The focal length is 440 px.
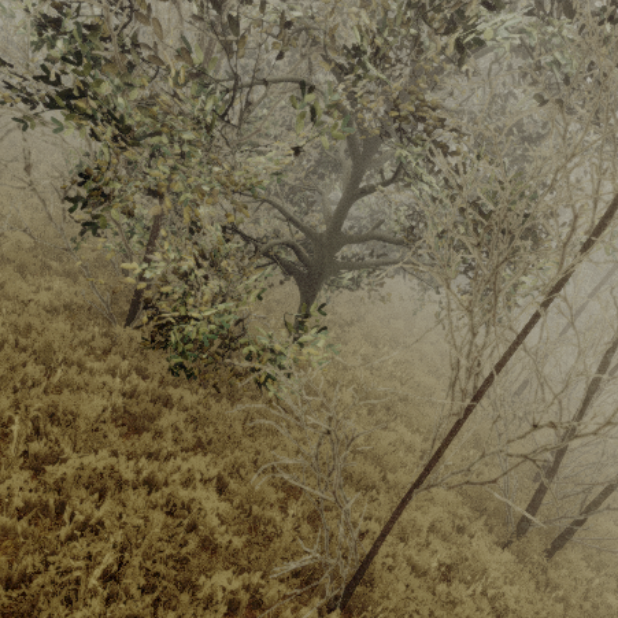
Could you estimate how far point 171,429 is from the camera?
605 cm

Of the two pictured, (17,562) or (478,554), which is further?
(478,554)

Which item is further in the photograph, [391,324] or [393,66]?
[391,324]

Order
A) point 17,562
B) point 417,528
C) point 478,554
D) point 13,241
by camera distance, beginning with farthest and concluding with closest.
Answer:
point 13,241
point 417,528
point 478,554
point 17,562

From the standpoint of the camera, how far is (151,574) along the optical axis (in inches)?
173

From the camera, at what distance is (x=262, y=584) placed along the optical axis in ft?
15.2

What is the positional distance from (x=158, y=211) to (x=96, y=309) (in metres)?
3.62

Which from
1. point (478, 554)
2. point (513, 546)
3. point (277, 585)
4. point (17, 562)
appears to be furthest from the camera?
point (513, 546)

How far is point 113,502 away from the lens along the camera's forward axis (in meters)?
4.62

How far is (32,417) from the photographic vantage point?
535 cm

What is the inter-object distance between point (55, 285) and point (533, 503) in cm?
908

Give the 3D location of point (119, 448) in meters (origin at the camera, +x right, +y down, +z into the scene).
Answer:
(-2.39, 1.79, 5.56)

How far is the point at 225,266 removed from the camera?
6033 millimetres

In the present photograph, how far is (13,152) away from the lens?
15030 millimetres

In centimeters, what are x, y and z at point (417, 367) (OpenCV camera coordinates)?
(320, 176, 1266)

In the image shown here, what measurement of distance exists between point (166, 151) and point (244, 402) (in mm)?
4257

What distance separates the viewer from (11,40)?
1653cm

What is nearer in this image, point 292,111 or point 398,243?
point 398,243

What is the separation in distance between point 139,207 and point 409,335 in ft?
33.2

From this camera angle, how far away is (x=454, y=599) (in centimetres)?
539

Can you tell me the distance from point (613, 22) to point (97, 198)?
15.6 ft

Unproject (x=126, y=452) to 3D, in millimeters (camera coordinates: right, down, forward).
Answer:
(-2312, 1852, 5587)

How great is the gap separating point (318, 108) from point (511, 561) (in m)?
6.62
